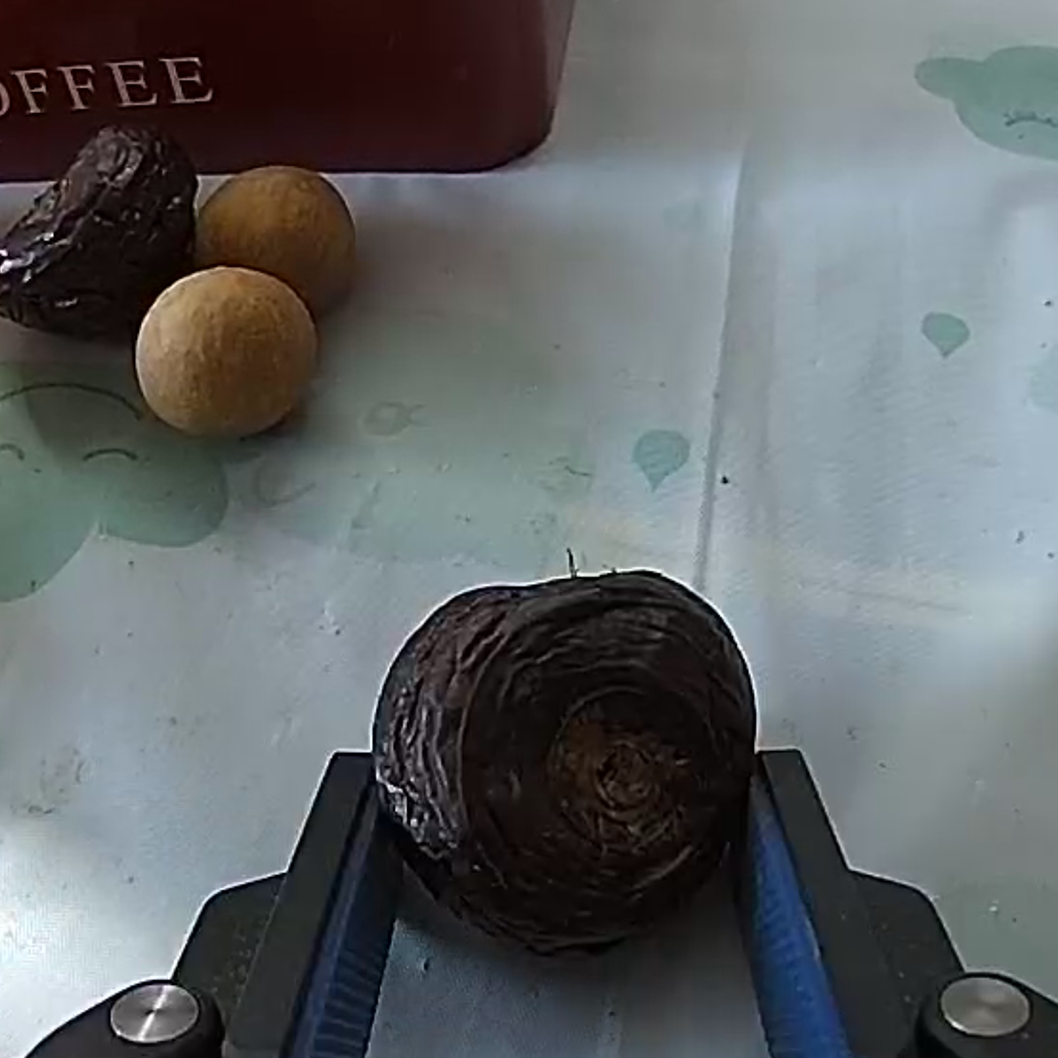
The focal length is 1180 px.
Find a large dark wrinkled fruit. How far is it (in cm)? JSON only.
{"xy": [564, 730], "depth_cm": 10.8}
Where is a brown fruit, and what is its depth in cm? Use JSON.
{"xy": [224, 352], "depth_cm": 14.9}
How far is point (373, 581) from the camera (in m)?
0.150
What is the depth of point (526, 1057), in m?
0.113
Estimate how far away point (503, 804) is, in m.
0.105
